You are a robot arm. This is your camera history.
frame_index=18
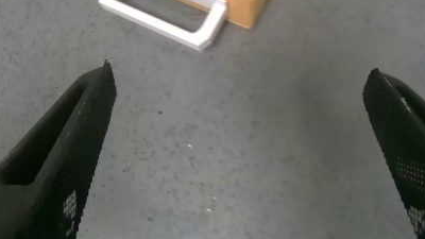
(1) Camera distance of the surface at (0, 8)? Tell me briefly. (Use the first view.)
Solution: The depth is 45.2 centimeters.
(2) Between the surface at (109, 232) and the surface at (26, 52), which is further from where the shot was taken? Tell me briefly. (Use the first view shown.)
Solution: It would be the surface at (26, 52).
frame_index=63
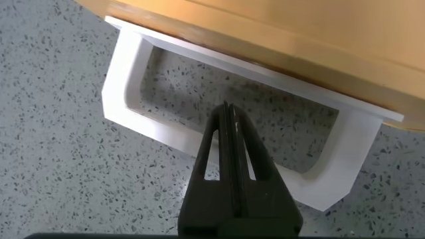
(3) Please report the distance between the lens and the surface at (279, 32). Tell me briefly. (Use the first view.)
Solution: The depth is 40.6 centimeters.
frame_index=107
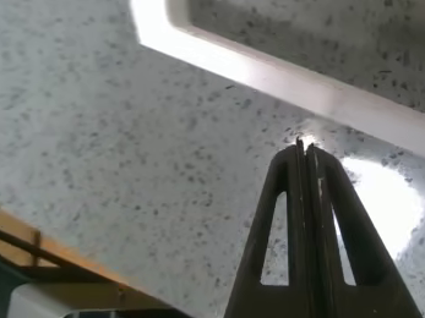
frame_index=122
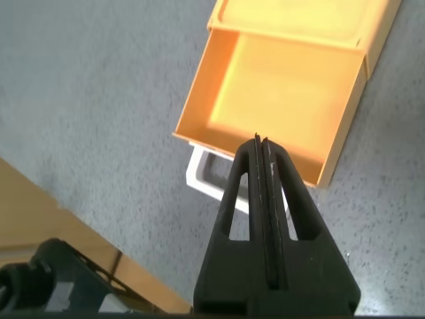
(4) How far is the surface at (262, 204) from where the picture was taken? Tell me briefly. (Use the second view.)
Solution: Maybe 6.7 centimeters.
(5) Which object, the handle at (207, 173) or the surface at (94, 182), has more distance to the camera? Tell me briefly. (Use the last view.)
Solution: The surface at (94, 182).
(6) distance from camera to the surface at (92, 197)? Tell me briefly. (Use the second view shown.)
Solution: 18.1 centimeters from the camera.
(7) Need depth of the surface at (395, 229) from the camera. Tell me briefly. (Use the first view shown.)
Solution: The depth is 35.0 centimeters.
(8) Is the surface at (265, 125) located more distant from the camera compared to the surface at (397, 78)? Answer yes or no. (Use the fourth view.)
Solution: Yes
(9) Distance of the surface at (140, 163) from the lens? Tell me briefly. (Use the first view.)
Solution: About 39.0 centimeters from the camera.
